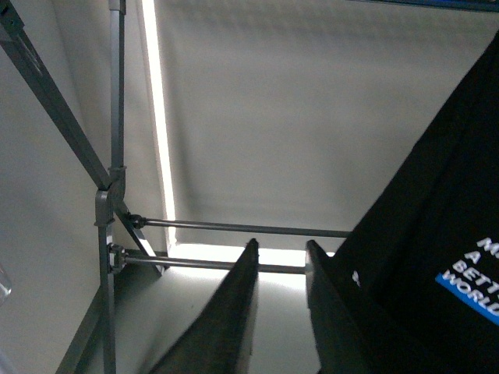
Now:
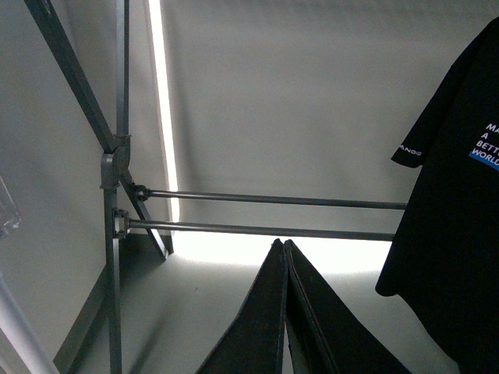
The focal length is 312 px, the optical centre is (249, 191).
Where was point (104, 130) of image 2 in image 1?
[98, 170]
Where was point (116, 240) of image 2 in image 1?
[111, 274]
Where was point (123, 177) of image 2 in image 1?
[118, 209]
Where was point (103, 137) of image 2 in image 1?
[96, 176]
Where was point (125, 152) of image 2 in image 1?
[119, 185]
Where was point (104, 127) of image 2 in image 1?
[98, 167]
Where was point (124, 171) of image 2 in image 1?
[119, 205]
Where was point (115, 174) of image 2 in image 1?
[110, 210]
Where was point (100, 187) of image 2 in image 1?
[95, 224]
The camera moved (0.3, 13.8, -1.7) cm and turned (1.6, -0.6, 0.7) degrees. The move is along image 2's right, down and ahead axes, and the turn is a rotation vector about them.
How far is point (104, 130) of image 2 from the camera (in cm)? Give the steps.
Match in image 1: (98, 170)
Lens distortion: small
With the camera's turn undone = (98, 170) rotated by (-1.6, 0.6, -0.7) degrees = (102, 181)
Shift in y = 181 - 130 = 51 px
Pixels from centre = 181 - 191 = -10 px
Depth = (focal length × move down - pixels from centre × move ahead) / shift = (312 × 13.8 - (-10) × (-1.7)) / 51 = (4305.6 - 17) / 51 = 4288.6 / 51 = 84.1 cm
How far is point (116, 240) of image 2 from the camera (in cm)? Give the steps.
Match in image 1: (111, 274)
Lens distortion: small
With the camera's turn undone = (111, 274) rotated by (-1.6, 0.6, -0.7) degrees = (115, 285)
Shift in y = 285 - 240 = 45 px
Pixels from centre = 285 - 191 = 94 px
Depth = (focal length × move down - pixels from centre × move ahead) / shift = (312 × 13.8 - 94 × (-1.7)) / 45 = (4305.6 - (-159.8)) / 45 = 4465.4 / 45 = 99.2 cm
